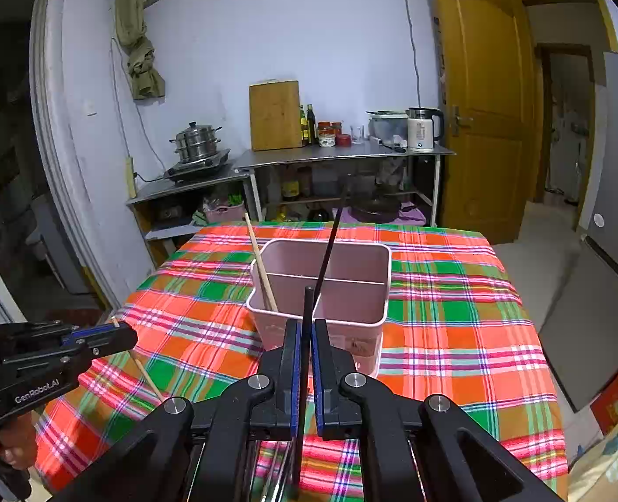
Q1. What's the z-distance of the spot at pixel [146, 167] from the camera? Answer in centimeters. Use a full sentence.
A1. Seen from the camera, the spot at pixel [146, 167] lies at a depth of 145.2 centimeters.

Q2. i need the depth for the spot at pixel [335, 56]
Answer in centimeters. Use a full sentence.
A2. The spot at pixel [335, 56] lies at roughly 138.3 centimeters from the camera.

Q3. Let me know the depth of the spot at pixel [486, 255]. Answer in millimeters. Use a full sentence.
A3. The spot at pixel [486, 255] is at a depth of 485 millimeters.

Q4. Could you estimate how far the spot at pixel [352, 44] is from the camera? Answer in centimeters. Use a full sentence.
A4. Along the camera's viewing axis, the spot at pixel [352, 44] is 133.8 centimeters out.

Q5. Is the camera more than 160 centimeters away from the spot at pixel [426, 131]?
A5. No.

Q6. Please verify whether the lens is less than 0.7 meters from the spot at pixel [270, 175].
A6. No.

